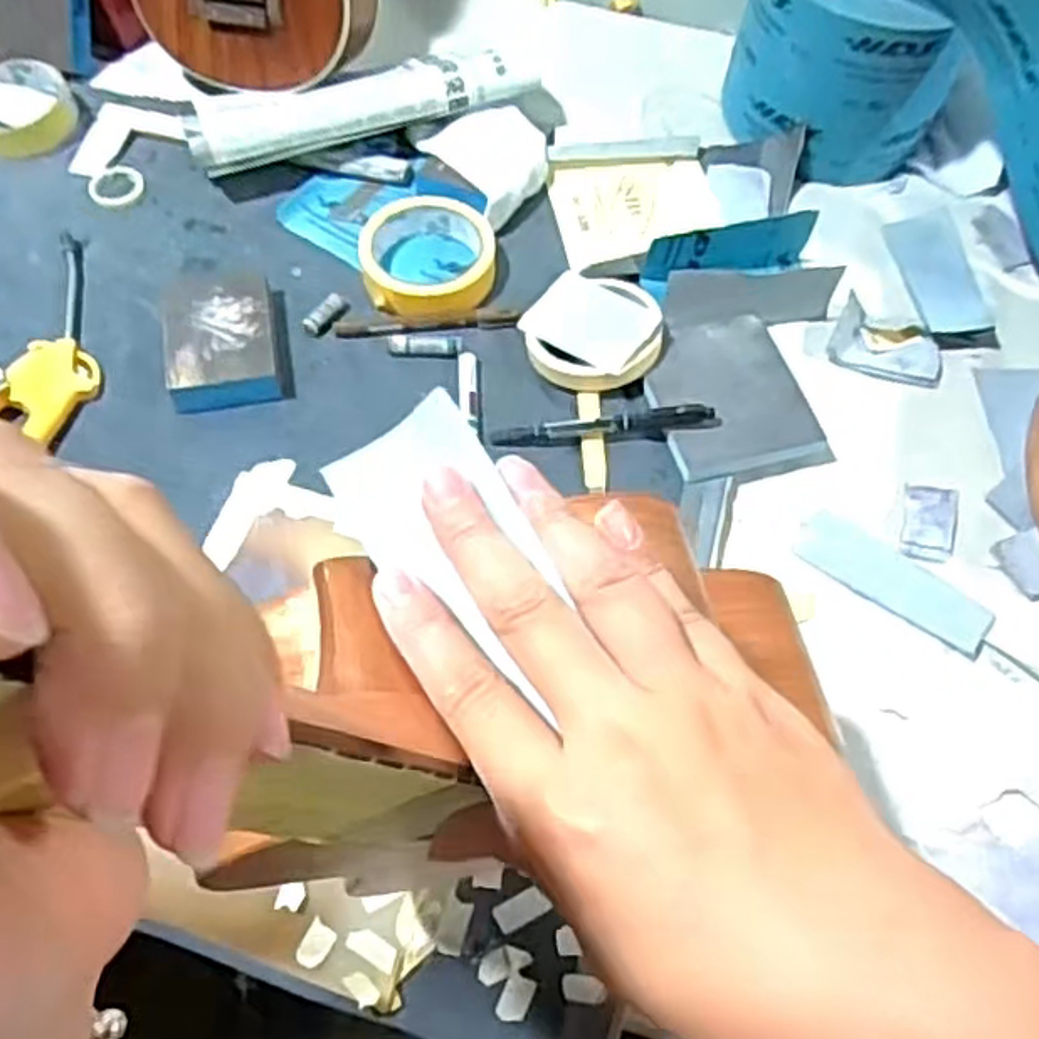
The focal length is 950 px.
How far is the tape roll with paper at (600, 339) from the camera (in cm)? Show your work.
Edge pixels: (518, 328), (665, 328)
Actual size ≈ 10.0 cm
Size in pixels = 665 - 518 = 147 px
Distance = focal length * actual size / size in pixels = 950 * 10.0 / 147 = 64.6 cm
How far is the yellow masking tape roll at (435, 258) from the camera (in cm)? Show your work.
Edge pixels: (357, 257), (497, 257)
Actual size ≈ 10.0 cm
Size in pixels = 497 - 357 = 140 px
Distance = focal length * actual size / size in pixels = 950 * 10.0 / 140 = 67.9 cm
